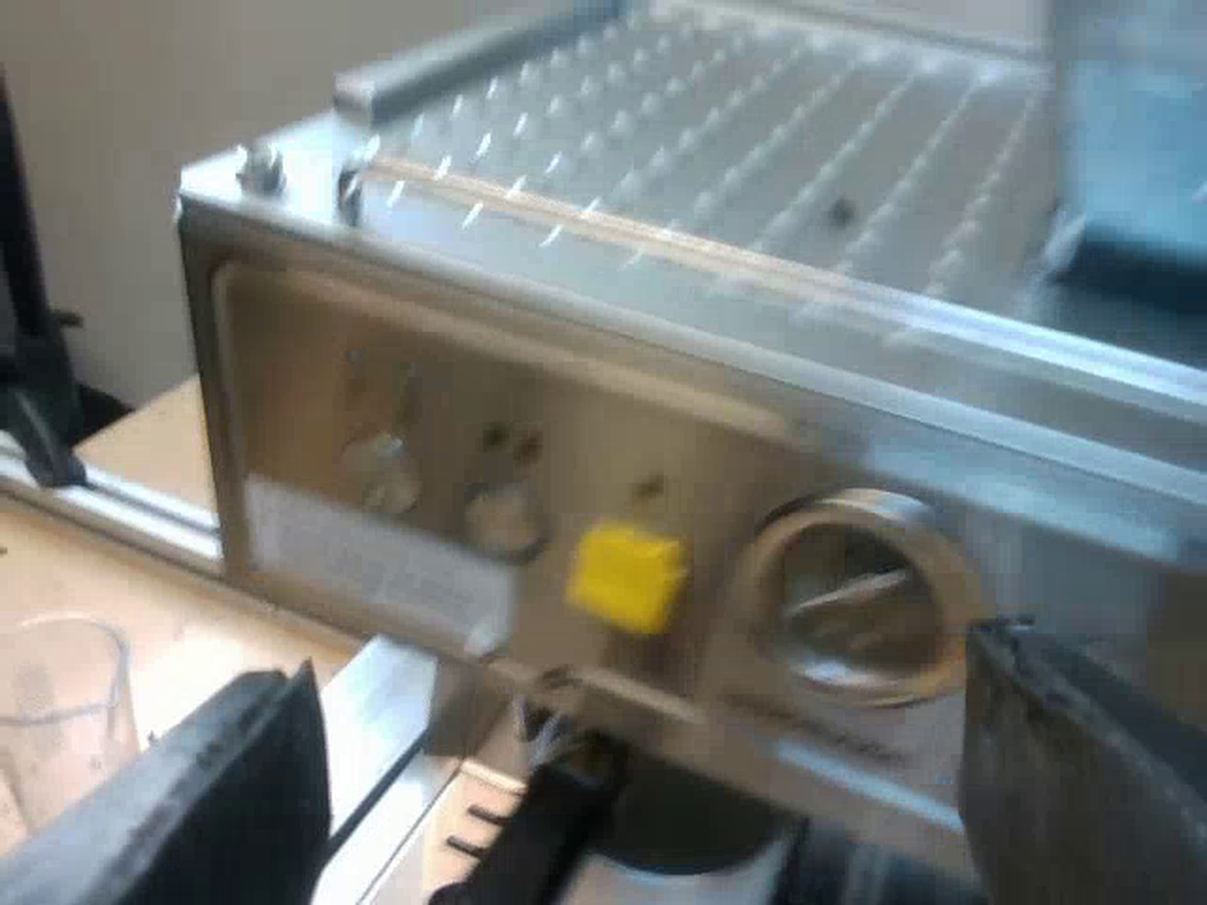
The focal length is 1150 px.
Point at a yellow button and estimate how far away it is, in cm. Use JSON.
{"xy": [627, 577], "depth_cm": 23.5}
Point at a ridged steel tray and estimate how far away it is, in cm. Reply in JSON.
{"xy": [793, 153], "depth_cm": 30.6}
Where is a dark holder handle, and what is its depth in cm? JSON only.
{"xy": [547, 828], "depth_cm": 29.1}
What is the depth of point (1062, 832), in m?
0.095
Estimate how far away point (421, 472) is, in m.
0.245
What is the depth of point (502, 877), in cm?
27.8
